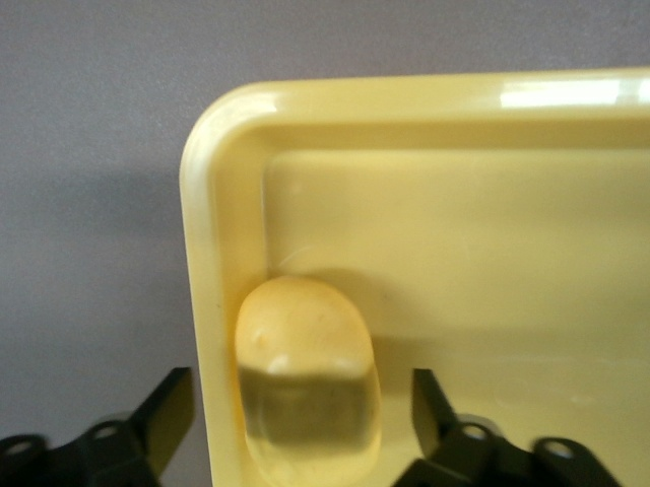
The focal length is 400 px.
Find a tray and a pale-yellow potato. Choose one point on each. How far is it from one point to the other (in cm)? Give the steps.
Tray: at (457, 244), depth ≈ 16.6 cm
Pale-yellow potato: at (305, 386), depth ≈ 15.5 cm
Difference in the image plane ≈ 8.5 cm
Depth difference = 16.6 - 15.5 = 1.1 cm
Straight-line distance = sqrt(difference in the image plane^2 + depth difference^2) = sqrt(8.5^2 + 1.1^2) = 8.6 cm
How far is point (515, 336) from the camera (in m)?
0.17
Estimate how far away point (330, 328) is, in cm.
15.7
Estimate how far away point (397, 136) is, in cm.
15.2
